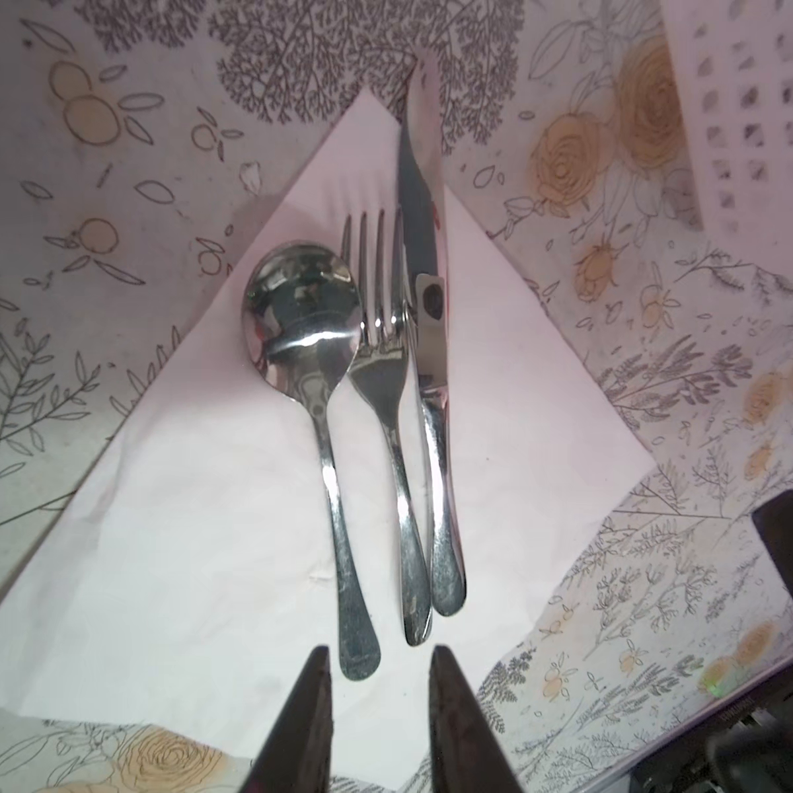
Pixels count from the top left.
If the knife at <421, 188> is pushed straight away from the spoon at <302, 306>, which way does the knife at <421, 188> slide in the image, left or right? Answer: Right.
In pixel coordinates where y counts downward from the top row, which of the knife at <421, 188> or the fork at <377, 373> has the smaller y value? Answer: The knife.
In the camera view, does sliding the spoon at <302, 306> away from the knife at <421, 188> mean moving it left or right? Answer: Left.
Does hugging the left side of the frame give less or more clearance from the white paper napkin at <166, 612> than hugging the right side? Answer: Less.
